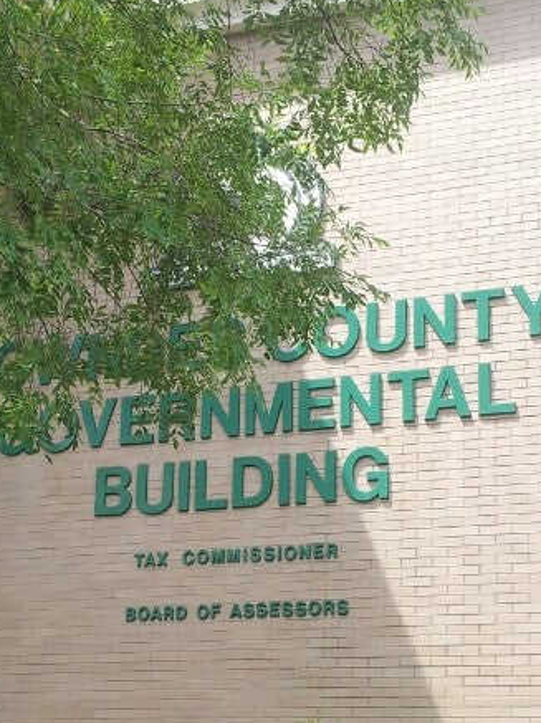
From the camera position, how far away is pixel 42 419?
29.7 feet

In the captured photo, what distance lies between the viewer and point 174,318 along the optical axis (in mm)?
8280

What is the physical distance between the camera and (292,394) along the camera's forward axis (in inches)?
451

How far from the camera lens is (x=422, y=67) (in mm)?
12019

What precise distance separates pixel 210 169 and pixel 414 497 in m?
3.70

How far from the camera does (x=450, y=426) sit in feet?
35.7

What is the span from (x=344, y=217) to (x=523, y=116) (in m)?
1.64

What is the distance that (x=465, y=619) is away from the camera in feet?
33.8

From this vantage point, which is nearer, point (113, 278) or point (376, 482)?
point (113, 278)

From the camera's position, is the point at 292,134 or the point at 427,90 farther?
the point at 427,90

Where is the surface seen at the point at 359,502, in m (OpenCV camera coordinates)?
(0.70, 1.11, 10.91)

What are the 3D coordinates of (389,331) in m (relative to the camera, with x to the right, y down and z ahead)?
(0.96, -0.23, 11.31)

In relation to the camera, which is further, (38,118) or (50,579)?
(50,579)

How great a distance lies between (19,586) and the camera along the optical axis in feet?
38.8

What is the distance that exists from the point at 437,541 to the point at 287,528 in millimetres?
1242

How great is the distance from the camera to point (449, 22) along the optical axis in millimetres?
8594

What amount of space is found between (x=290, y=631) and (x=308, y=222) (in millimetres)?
3638

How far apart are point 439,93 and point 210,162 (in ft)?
13.7

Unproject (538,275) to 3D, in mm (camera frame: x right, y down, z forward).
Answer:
(2090, -663, 11012)

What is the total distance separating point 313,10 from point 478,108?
124 inches

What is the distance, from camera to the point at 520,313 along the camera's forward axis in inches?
431
